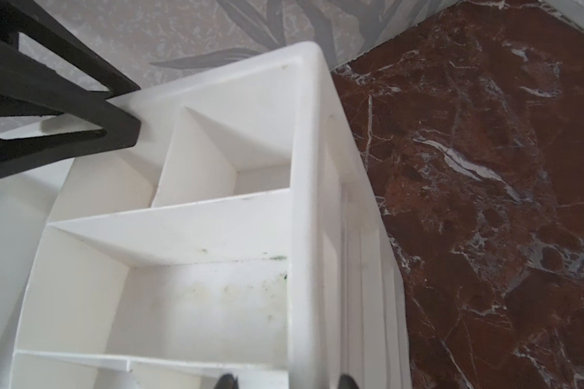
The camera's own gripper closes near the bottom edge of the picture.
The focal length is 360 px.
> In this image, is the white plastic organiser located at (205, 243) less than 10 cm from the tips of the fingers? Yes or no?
yes
